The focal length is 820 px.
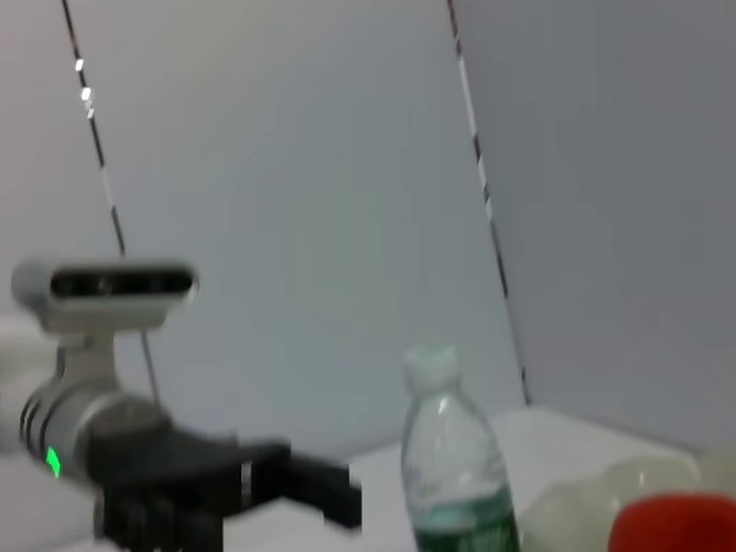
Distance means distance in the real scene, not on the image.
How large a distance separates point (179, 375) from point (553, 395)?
408 millimetres

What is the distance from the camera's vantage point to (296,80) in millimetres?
871

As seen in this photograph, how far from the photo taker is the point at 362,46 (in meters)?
0.89

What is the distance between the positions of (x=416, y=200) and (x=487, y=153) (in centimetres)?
9.4

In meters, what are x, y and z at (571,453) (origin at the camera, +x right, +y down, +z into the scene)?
(0.192, 0.168, 0.782)

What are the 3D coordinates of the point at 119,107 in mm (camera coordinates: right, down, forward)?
(-247, -167, 818)

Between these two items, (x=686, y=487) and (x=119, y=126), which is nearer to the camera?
(x=686, y=487)

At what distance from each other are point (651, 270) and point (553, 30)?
238mm

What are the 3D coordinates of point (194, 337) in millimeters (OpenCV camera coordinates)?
(-180, 63, 852)

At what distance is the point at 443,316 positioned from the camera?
0.93 meters

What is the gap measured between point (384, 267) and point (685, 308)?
33.0cm

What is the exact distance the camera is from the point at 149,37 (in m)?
0.82

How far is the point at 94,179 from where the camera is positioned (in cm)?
81.4

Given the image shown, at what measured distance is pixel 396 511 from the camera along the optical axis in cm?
71.8

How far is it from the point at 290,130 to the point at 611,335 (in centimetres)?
38.9

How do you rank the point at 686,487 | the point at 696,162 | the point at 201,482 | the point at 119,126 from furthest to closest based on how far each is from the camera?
the point at 119,126 → the point at 696,162 → the point at 686,487 → the point at 201,482

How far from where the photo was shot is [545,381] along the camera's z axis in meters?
0.93

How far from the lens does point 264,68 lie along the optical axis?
2.824 ft

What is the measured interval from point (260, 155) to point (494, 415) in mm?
399

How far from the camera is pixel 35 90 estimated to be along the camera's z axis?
2.606 ft

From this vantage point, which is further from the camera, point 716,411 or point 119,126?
point 119,126

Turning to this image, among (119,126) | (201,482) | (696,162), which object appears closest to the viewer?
(201,482)

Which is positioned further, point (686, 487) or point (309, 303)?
point (309, 303)
